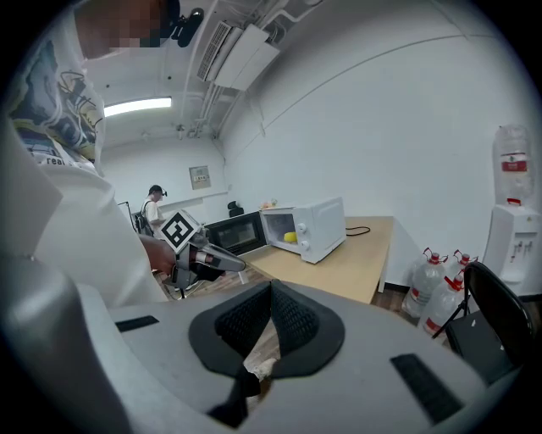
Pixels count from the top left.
spatial distance pixel (224, 111) to the corn at (290, 238) = 118 inches.
the corn at (290, 238) distance to camera = 26 inches.
camera range to pixel (224, 111) = 85 inches.
pixel (378, 195) depth = 33 inches.
farther one between pixel (367, 206) and pixel (234, 161) = Pixel (234, 161).
pixel (308, 118) depth estimate = 44 inches.
